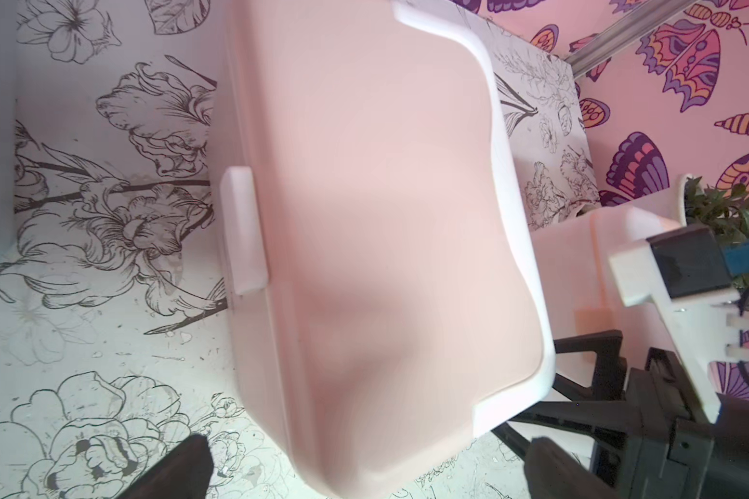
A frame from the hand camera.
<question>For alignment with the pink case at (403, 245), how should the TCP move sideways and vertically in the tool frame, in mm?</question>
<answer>13 right / 36 up</answer>
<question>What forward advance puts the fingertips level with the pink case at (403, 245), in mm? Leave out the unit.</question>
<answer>62</answer>
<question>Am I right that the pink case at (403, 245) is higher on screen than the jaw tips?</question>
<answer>yes</answer>
